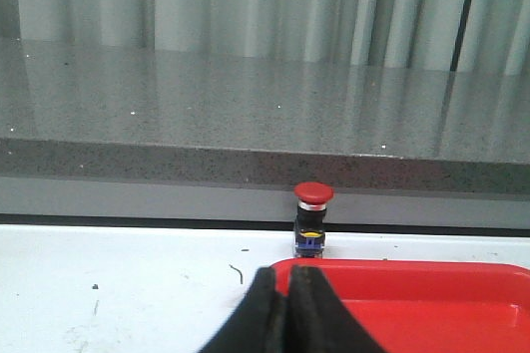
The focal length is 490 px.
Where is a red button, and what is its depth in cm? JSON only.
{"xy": [313, 192], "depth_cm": 47.5}
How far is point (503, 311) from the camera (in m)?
0.45
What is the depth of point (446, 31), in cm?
112.6
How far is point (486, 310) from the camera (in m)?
0.45
